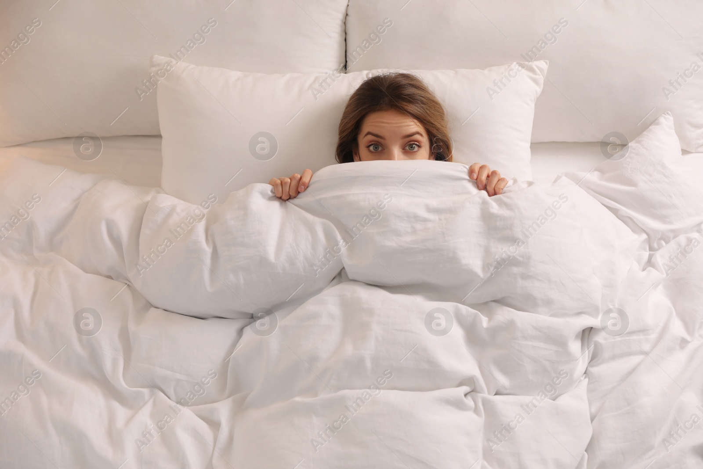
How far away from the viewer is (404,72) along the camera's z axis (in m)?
1.32

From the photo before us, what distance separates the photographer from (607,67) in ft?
4.45

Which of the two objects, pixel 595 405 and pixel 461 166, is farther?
pixel 461 166

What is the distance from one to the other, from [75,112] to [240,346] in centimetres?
100

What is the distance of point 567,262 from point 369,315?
1.25 feet

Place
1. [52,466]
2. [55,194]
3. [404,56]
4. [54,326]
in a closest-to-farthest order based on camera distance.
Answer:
[52,466]
[54,326]
[55,194]
[404,56]

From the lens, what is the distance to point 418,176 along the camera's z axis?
1027 millimetres

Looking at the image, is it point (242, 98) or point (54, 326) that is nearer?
point (54, 326)

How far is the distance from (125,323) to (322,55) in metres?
0.93

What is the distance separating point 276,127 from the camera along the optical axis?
4.20 ft

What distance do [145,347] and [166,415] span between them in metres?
0.14

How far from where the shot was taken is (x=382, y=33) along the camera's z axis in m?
1.41

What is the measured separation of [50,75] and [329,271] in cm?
109

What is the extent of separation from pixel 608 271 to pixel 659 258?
21cm

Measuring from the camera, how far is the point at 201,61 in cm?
141

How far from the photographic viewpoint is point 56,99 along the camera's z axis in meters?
1.45

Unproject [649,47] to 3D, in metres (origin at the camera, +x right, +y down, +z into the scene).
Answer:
(0.82, -0.52, 1.36)

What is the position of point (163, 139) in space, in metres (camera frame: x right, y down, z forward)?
(-0.51, -0.26, 1.33)

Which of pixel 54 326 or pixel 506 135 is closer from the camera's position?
pixel 54 326

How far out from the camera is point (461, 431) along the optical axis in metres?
0.76

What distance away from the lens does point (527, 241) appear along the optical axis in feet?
2.99

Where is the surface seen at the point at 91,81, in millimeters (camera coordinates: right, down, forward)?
(-752, -441, 1430)

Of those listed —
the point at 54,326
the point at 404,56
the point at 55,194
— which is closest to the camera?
the point at 54,326
